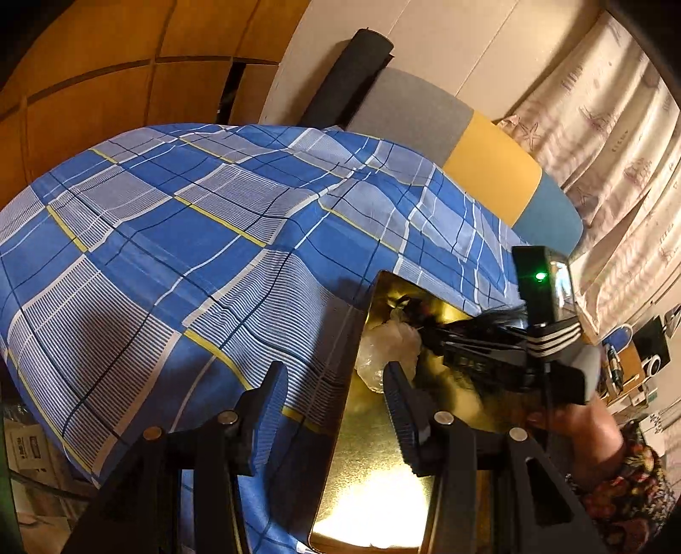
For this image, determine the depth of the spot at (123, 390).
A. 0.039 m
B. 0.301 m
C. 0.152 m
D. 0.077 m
C.
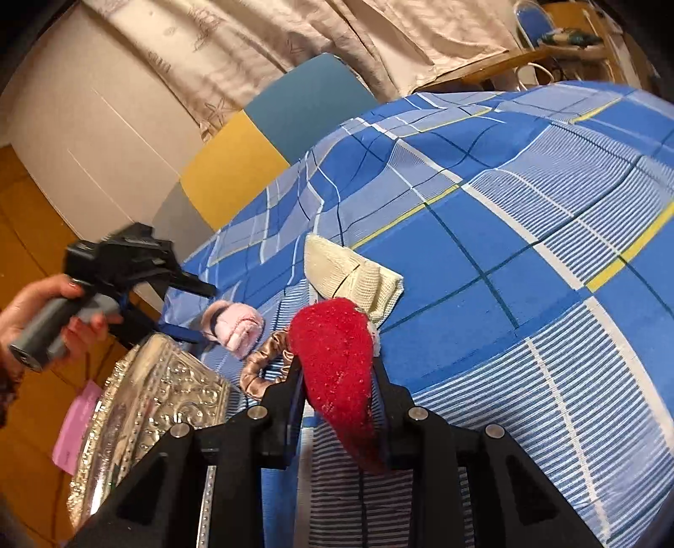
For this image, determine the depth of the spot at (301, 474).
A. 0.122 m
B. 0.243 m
A.
